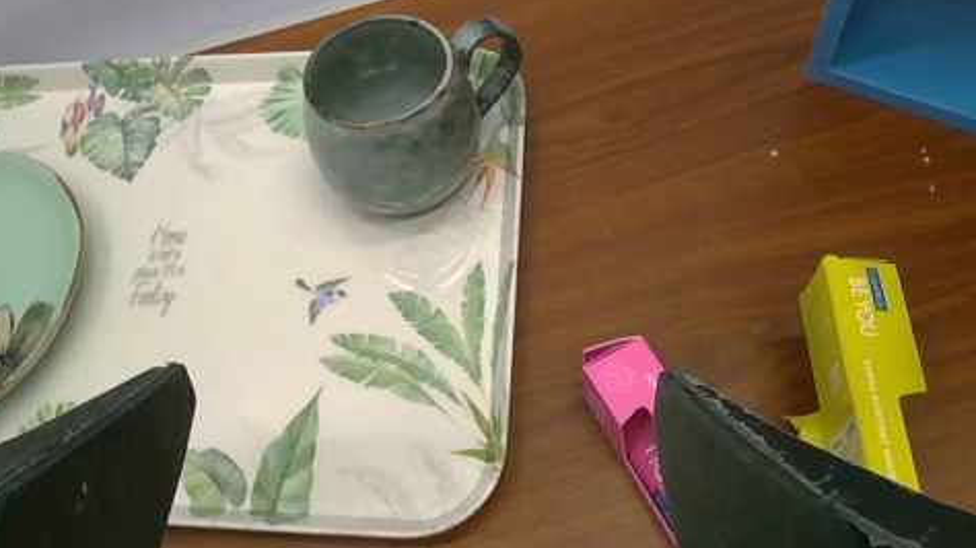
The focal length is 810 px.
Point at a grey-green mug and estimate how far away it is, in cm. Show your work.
Position in the image: (412, 81)
Opposite edges: (412, 19), (412, 213)
Size in pixels = 213 − 19 = 194 px
Physical size ≈ 10.5 cm
Distance = focal length × physical size / size in pixels = 810 × 10.5 / 194 = 43.8 cm
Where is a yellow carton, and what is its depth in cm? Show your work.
Position in the image: (855, 312)
Opposite edges: (813, 370), (923, 374)
Size in pixels = √((923 − 813)² + (374 − 370)²) = 110 px
Physical size ≈ 4.3 cm
Distance = focal length × physical size / size in pixels = 810 × 4.3 / 110 = 31.7 cm
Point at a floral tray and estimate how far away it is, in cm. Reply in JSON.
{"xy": [338, 334], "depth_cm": 43.8}
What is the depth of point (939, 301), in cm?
40.7
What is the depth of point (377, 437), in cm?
40.6
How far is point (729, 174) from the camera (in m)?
0.464
